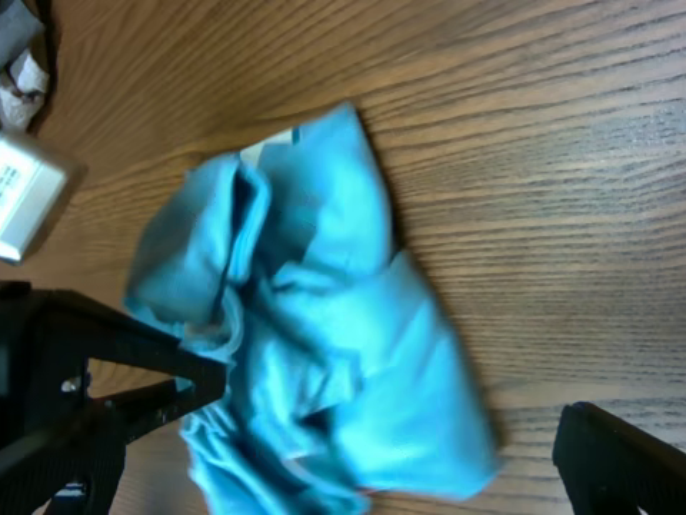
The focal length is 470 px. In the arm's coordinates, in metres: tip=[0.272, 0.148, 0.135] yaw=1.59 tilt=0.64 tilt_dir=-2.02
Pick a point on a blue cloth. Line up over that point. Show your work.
Blue cloth: at (273, 278)
Where the gripper would land: (517, 291)
Gap right in the image ≈ -0.127 m
Gap up in the image ≈ -0.005 m, after correcting for the viewing angle (in raw pixels, the point is above the landing spot)
Image right, in the arm's axes = (cos(yaw), sin(yaw)) = (cos(1.59), sin(1.59)) = (-0.019, 1.000)
Image up, in the arm's axes = (-sin(yaw), cos(yaw)) = (-1.000, -0.019)
Move = gap right × image right + gap up × image up = -0.127 × (-0.019, 1.000) + (-0.005) × (-1.000, -0.019) = (0.007, -0.127) m
Target = tip + move = (0.272, 0.148) + (0.007, -0.127) = (0.279, 0.021) m
Distance to move = √(0.007² + (-0.127)²) = 0.127 m
Lined up to begin with (within 0.02 m)? 0.127 ≥ 0.02, so no
